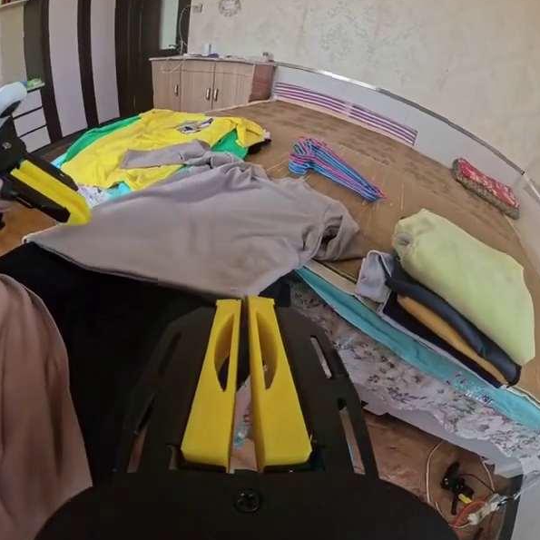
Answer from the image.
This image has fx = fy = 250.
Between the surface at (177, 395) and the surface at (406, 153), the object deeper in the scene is the surface at (406, 153).
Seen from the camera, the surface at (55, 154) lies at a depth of 223.8 cm.
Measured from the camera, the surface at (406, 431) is 91.6 cm away.
